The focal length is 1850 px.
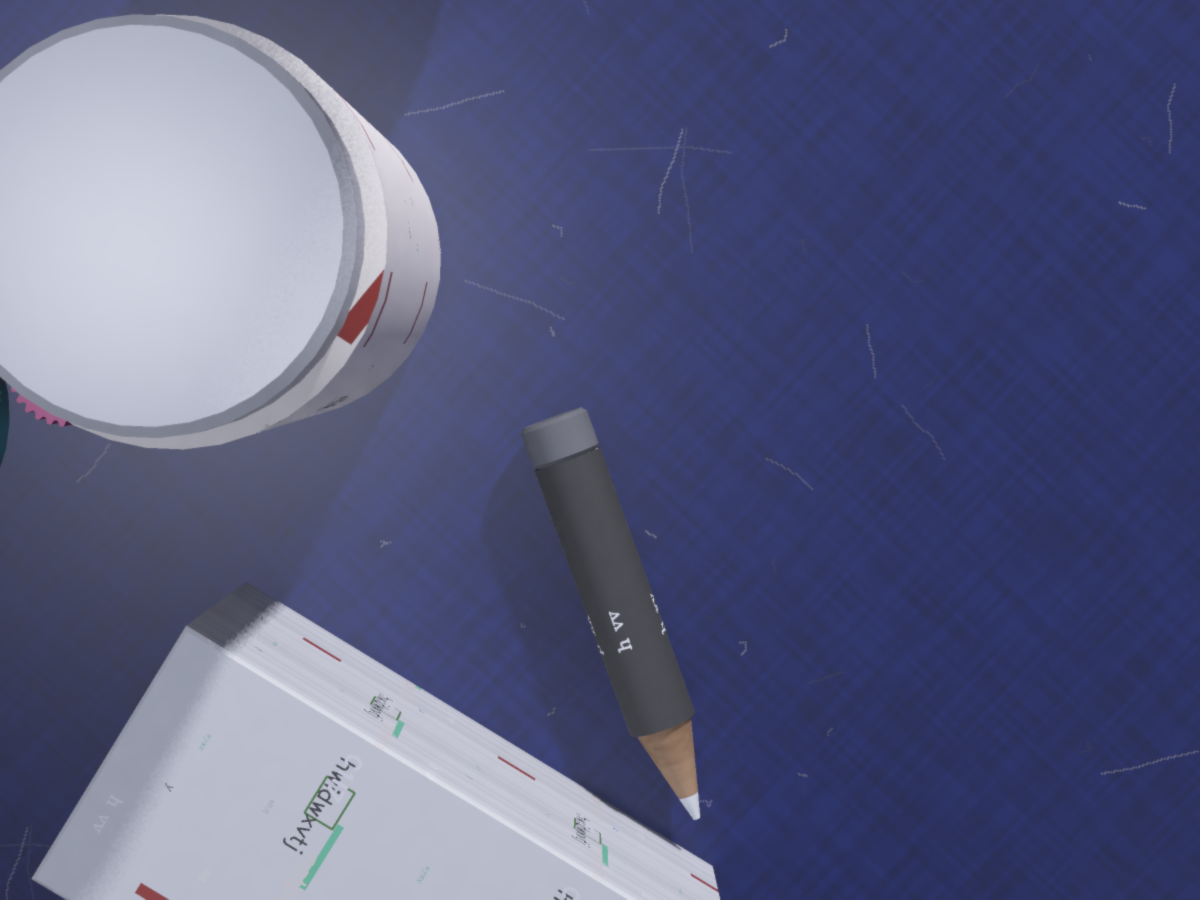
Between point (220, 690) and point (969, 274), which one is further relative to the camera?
point (969, 274)

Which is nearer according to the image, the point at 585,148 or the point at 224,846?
the point at 224,846

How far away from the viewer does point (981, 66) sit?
1.445 feet

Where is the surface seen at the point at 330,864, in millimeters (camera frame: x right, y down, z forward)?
(-56, 86, 383)

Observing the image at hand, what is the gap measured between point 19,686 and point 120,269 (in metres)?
0.182

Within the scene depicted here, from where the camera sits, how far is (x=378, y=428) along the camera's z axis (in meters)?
0.445

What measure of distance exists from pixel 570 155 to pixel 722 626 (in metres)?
0.119

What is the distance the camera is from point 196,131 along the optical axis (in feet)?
0.986

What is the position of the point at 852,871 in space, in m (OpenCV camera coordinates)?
(0.062, 0.103, 0.453)

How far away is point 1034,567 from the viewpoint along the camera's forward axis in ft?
1.471

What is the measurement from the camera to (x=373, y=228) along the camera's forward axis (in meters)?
0.319

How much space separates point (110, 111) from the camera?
0.985ft

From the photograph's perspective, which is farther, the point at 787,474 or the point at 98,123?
the point at 787,474

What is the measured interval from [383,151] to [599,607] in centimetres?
12.9

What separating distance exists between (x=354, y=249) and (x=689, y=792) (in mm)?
189

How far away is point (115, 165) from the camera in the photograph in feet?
0.987

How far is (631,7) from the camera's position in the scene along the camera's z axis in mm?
439

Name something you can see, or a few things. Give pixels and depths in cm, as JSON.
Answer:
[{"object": "marker", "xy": [616, 594], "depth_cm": 43.2}]
